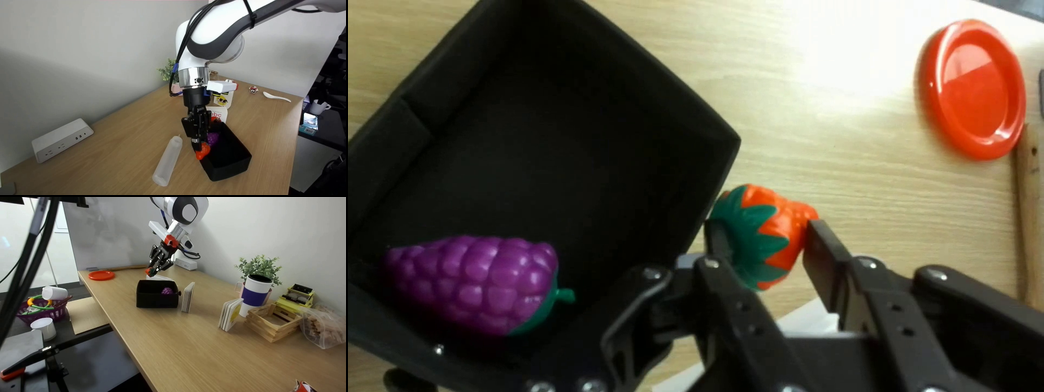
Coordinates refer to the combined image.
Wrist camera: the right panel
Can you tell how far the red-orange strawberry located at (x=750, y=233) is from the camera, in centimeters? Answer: I'd estimate 15.6 cm.
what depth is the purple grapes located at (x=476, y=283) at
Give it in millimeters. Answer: Around 175 mm.
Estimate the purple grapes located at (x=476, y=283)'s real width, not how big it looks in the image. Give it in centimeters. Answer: My estimate is 4.1 cm.
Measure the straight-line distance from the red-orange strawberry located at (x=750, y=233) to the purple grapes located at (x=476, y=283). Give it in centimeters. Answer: Around 12.1 cm, point to point.
